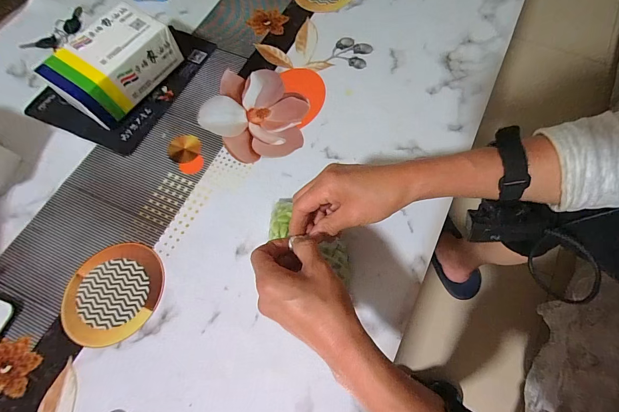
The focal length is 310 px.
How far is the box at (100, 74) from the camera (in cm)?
44.9
